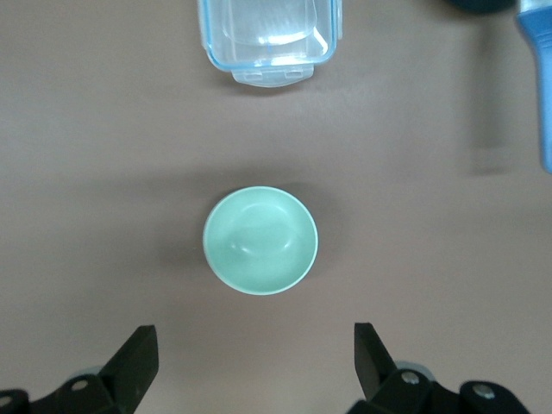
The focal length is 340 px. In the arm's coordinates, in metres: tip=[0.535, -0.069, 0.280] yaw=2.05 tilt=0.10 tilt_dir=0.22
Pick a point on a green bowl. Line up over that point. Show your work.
Green bowl: at (260, 232)
Where the gripper would land: (272, 210)
Offset right in the picture ≈ -0.017 m
Offset up in the picture ≈ -0.028 m
Picture right, in the arm's axes = (cos(yaw), sin(yaw)) = (cos(2.05), sin(2.05)) = (-0.461, 0.887)
Picture up, in the arm's axes = (-sin(yaw), cos(yaw)) = (-0.887, -0.461)
Move = offset right * picture right + offset up * picture up = -0.017 * (-0.461, 0.887) + (-0.028) * (-0.887, -0.461) = (0.033, -0.002) m
New position = tip + move = (0.535, -0.069) + (0.033, -0.002) = (0.568, -0.071) m
Length of the move = sqrt(0.033^2 + (-0.002)^2) = 0.033 m
Lined up to begin with (within 0.02 m)? 0.033 >= 0.02, so no
